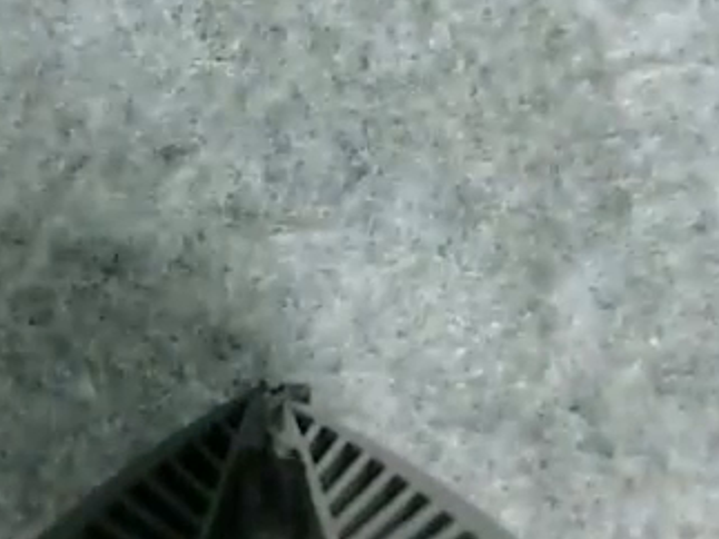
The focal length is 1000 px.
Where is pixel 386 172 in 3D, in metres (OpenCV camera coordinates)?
(0.003, -0.013, 0.130)

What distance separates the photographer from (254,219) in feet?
0.421

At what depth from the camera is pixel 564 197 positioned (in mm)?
131

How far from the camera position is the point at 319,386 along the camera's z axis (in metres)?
0.128

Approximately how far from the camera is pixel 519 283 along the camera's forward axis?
130 millimetres

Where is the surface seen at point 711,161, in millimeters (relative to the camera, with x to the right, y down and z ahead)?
(46, -14, 133)

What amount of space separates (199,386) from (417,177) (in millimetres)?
39

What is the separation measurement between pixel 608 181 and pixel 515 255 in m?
0.016

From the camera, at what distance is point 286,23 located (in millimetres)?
130

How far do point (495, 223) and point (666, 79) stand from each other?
0.029 m

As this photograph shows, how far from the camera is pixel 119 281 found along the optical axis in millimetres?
127

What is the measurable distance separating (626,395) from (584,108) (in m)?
0.038

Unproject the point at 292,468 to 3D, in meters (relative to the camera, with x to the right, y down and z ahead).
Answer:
(-0.008, 0.023, 0.116)

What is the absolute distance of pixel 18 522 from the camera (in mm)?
125

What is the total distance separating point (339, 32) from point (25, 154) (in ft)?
0.142

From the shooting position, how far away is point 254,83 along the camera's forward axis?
0.129 meters

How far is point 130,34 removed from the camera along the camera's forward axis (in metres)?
0.128
